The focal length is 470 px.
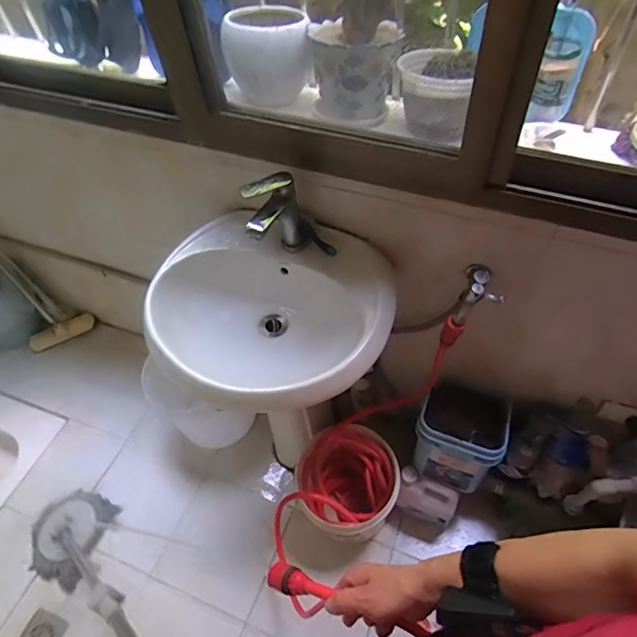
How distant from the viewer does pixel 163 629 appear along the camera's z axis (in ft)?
3.841

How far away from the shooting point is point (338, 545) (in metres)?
1.265

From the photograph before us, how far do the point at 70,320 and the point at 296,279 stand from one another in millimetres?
1137

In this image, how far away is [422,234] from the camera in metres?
0.885

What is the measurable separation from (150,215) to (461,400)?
880 mm

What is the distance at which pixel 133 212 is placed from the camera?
119.6cm

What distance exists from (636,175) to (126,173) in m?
1.018

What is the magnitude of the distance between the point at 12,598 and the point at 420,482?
3.612ft

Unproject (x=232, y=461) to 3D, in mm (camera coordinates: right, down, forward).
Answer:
(-251, 418, 1416)

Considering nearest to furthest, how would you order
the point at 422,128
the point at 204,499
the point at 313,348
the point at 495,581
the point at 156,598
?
the point at 495,581
the point at 422,128
the point at 313,348
the point at 156,598
the point at 204,499

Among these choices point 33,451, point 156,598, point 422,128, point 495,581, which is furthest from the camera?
point 33,451

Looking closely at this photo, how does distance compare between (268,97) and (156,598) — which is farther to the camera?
(156,598)

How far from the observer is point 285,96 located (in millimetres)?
875

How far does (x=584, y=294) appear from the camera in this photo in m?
0.818

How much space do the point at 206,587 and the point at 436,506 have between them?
625 millimetres

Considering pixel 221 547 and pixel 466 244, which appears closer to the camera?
pixel 466 244

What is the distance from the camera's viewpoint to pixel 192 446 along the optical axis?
1407 millimetres

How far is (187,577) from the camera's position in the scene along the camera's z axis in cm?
125.6

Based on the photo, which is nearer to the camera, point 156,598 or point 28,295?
point 156,598

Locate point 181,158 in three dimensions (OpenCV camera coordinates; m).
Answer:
(-0.288, -0.337, 1.011)

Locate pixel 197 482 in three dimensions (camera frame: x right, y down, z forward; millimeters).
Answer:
(-353, 481, 1416)

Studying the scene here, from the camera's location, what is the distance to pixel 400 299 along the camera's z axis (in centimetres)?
101.9

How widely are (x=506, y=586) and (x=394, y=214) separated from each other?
24.43 inches
